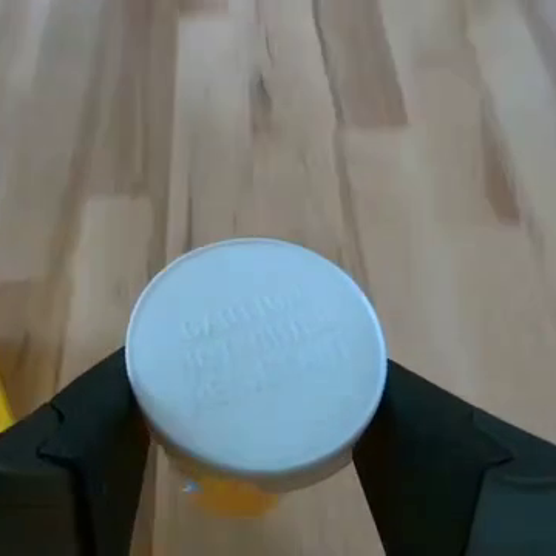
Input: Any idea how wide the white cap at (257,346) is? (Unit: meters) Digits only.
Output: 0.043
